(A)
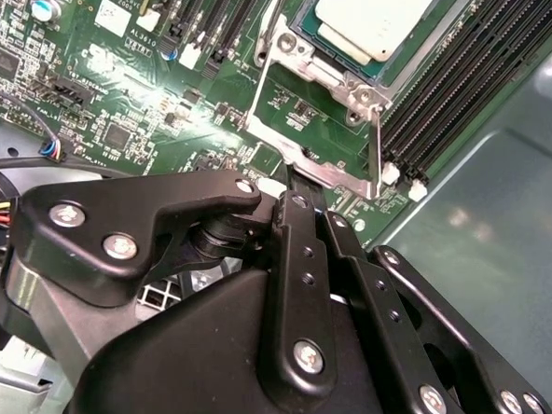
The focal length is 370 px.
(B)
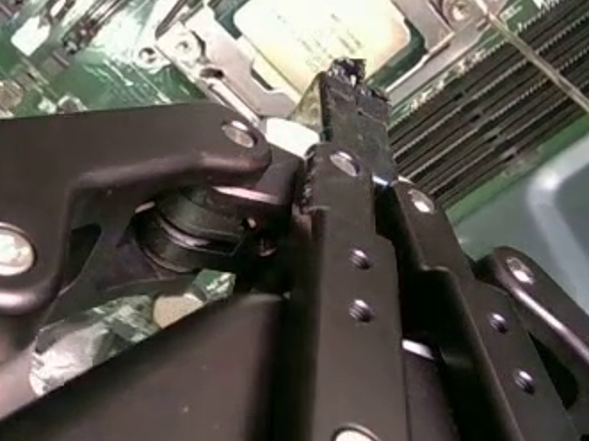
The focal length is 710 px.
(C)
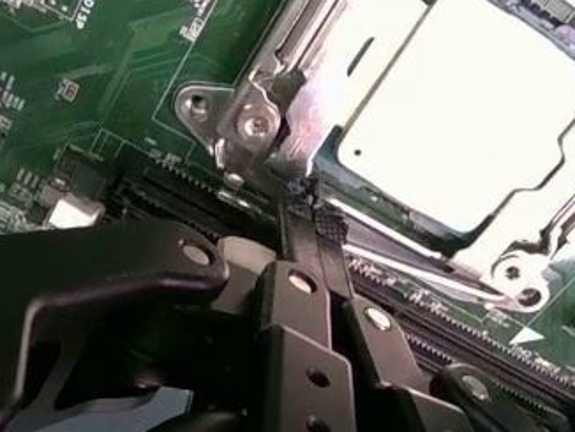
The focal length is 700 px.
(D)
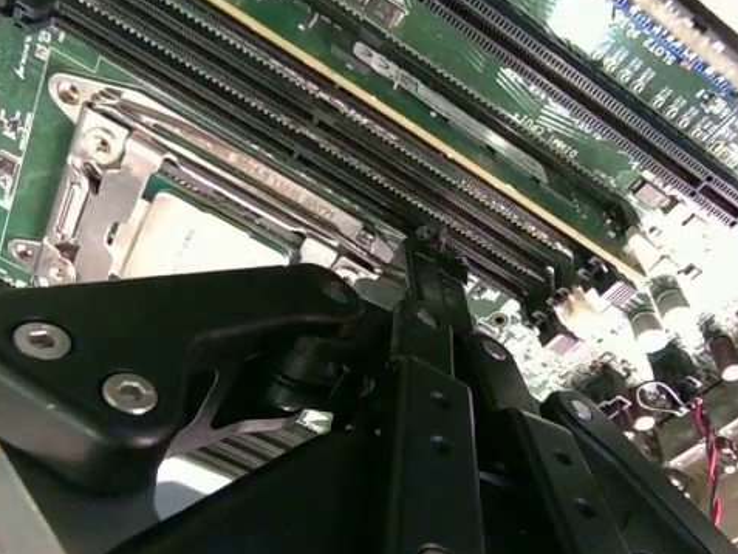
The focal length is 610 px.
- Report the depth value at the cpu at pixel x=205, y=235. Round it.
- 0.16 m
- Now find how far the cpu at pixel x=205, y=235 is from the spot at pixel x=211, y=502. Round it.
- 0.10 m
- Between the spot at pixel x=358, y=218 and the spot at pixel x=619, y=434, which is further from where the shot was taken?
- the spot at pixel x=358, y=218
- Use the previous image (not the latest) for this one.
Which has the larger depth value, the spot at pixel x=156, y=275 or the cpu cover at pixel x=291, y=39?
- the cpu cover at pixel x=291, y=39
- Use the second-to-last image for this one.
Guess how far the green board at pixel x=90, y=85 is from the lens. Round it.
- 0.15 m
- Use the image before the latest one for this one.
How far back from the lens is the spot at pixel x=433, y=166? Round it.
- 0.15 m
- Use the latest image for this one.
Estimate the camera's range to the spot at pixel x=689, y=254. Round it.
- 0.16 m
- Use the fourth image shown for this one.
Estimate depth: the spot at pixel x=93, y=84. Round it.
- 0.15 m
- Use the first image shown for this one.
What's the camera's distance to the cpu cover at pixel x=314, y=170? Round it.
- 0.16 m
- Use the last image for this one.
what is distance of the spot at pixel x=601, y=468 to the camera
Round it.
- 0.10 m
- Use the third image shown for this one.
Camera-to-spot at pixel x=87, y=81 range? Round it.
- 0.15 m
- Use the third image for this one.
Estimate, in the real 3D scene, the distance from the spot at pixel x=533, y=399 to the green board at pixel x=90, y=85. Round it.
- 0.14 m
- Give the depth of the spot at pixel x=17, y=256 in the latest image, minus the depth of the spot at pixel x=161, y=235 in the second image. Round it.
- 0.07 m
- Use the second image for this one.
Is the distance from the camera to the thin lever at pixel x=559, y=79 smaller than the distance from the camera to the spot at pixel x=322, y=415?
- no
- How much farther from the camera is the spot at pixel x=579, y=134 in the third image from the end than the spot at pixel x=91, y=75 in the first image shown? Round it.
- 0.06 m
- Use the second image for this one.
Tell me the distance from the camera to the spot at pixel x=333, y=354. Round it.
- 0.08 m
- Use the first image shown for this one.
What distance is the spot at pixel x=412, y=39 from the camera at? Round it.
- 0.17 m
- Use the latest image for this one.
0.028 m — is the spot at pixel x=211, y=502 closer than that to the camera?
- no
